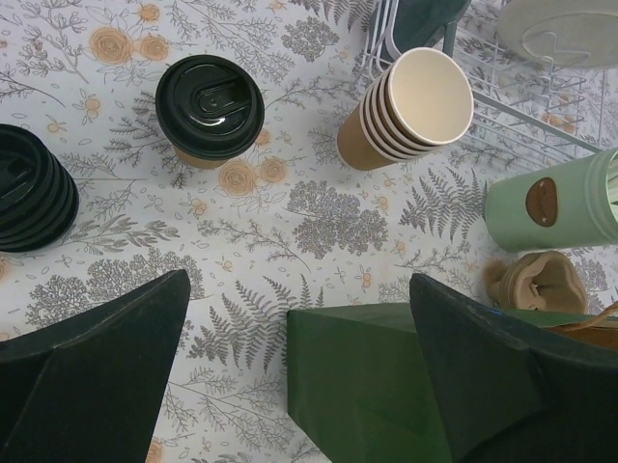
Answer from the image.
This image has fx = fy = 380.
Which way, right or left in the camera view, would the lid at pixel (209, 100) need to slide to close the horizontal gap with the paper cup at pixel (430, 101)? right
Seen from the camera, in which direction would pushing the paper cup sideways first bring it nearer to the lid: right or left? left
